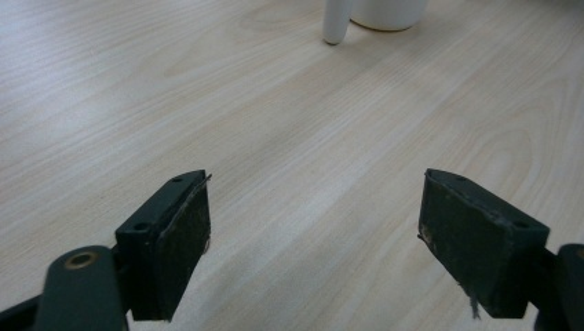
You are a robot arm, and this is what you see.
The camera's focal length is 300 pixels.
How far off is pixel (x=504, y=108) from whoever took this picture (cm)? 19.6 cm
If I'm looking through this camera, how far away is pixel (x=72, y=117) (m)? 0.165 m
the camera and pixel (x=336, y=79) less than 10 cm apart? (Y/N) N
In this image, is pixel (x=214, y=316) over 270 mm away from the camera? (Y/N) N
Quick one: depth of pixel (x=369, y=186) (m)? 0.152 m
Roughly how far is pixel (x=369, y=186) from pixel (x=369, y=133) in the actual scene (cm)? 3.7 cm
